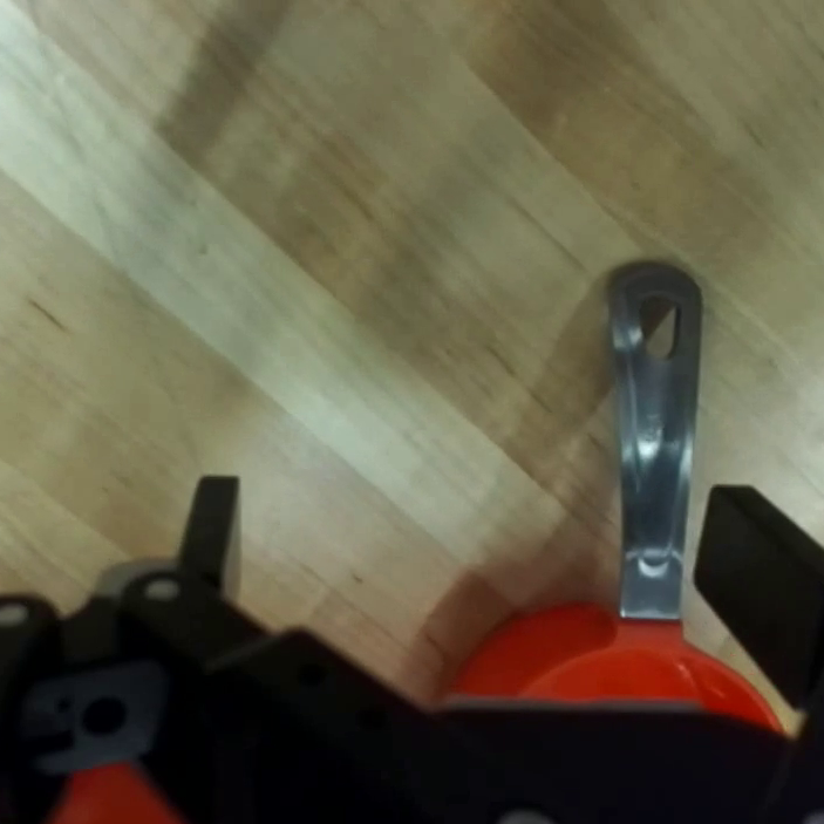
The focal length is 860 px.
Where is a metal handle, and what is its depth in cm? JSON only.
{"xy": [653, 379], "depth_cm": 18.3}
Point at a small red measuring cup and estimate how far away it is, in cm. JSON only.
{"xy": [576, 654], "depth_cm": 18.3}
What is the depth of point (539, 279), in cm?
18.9
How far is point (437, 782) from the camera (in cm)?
7.4
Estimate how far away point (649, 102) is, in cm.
17.8
